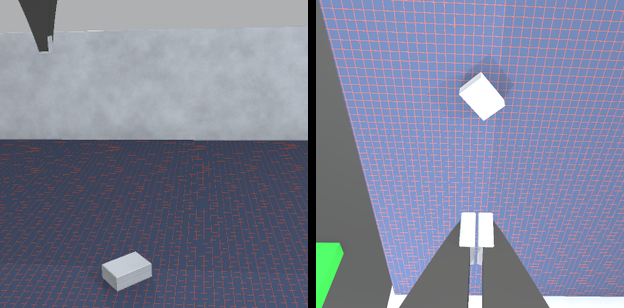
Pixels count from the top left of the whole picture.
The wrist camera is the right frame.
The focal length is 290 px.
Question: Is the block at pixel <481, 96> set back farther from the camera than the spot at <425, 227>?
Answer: No.

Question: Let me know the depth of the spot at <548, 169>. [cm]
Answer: It's roughly 44.8 centimeters from the lens.

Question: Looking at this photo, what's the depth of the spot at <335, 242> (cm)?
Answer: 194.5 centimeters from the camera.

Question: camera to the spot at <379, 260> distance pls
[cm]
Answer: 207.0 centimeters from the camera.

